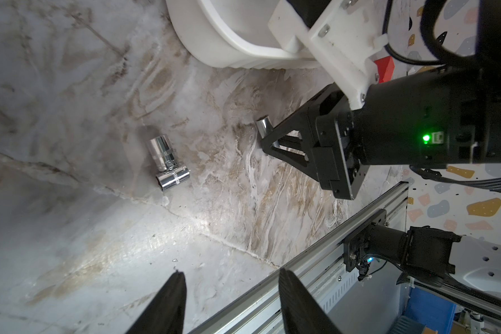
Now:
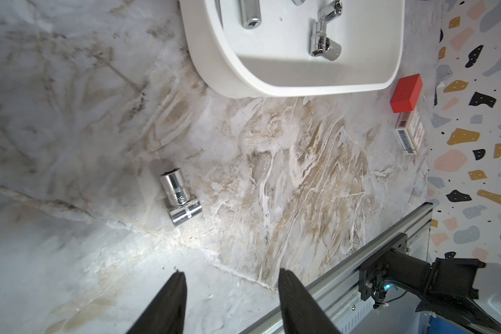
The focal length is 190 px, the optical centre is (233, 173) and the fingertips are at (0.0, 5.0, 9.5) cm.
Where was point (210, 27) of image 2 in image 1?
out of view
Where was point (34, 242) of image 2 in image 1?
[18, 205]
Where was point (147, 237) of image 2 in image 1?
[135, 204]
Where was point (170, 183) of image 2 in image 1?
[156, 146]
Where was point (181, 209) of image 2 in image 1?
[168, 175]
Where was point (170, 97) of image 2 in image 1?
[153, 64]
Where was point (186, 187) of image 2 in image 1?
[173, 154]
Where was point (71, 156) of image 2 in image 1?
[53, 118]
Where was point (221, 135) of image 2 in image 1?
[206, 105]
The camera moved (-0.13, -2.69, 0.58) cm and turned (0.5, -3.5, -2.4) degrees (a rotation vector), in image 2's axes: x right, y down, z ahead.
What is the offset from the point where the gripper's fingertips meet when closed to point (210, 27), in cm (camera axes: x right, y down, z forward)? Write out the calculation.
Same point in image 1: out of view, so can't triangulate
Depth by eye: about 10.1 cm
Right of the camera: about -1.2 cm
Down from the camera: about -7.3 cm
From the fingertips = (right, down, depth) - fingertips = (-1.2, -7.3, 10.1) - (0.0, 5.0, 9.5) = (-1.2, -12.3, 0.6) cm
Between the fingers? no
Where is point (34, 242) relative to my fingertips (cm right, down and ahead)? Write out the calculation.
Same point in image 1: (18, 205)
Lens distortion: small
Without the rotation = (18, 205) rotated by (-0.5, 3.5, 2.4) degrees = (41, 196)
Disparity in y = 196 - 242 = -46 px
Pixels from centre = 196 - 173 = 23 px
Depth = (focal length * move down - pixels from centre * move ahead) / disparity = (190 * (-2.69) - 23 * 0.58) / (-46) = (-511.1 - 13.34) / (-46) = -524.44 / (-46) = 11.4 cm
Right of the camera: about -12.0 cm
Down from the camera: about 3.9 cm
From the fingertips = (right, down, depth) - fingertips = (-12.0, 3.9, 11.4) - (0.0, 5.0, 9.5) = (-12.0, -1.1, 1.9) cm
Between the fingers? no
